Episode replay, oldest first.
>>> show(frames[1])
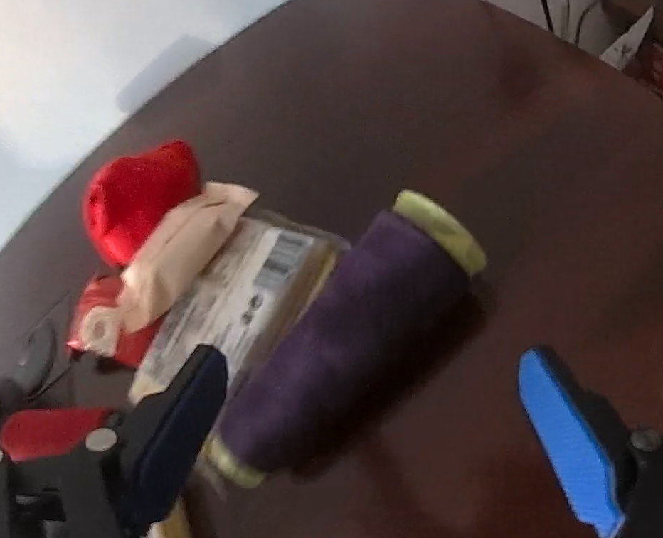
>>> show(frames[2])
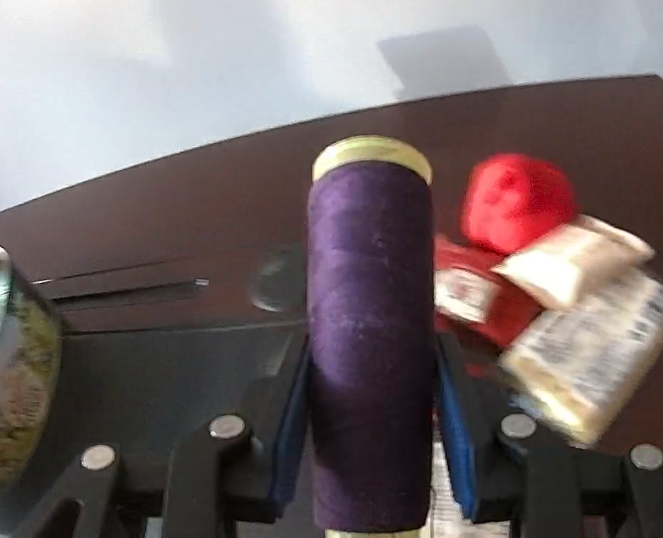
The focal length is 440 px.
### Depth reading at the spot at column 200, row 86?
0.428 metres

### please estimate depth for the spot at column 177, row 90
0.431 metres

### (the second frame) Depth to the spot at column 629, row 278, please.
0.196 metres

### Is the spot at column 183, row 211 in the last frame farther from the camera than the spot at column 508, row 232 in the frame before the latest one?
yes

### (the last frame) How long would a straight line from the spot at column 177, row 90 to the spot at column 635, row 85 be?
0.506 metres

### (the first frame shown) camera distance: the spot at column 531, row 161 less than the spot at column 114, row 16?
yes

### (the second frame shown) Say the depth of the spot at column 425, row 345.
0.102 metres

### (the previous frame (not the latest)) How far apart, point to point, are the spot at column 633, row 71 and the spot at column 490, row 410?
0.594 metres

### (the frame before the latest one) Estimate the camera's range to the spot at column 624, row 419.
0.106 metres

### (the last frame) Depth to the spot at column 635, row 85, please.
0.350 metres

